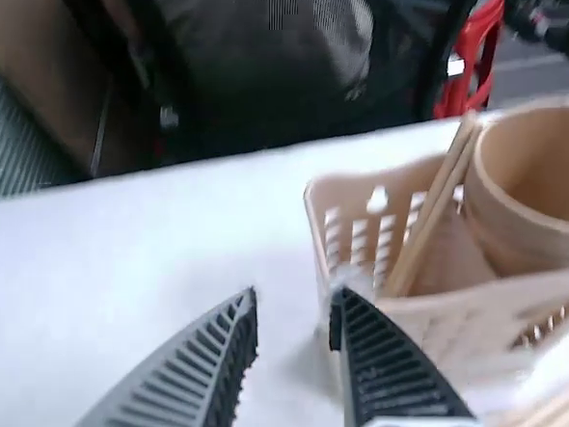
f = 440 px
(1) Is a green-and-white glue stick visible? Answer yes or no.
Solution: no
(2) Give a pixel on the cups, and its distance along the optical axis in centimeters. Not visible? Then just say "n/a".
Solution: [533, 190], 22.3 centimetres
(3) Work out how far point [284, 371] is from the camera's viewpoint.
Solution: 30.3 centimetres
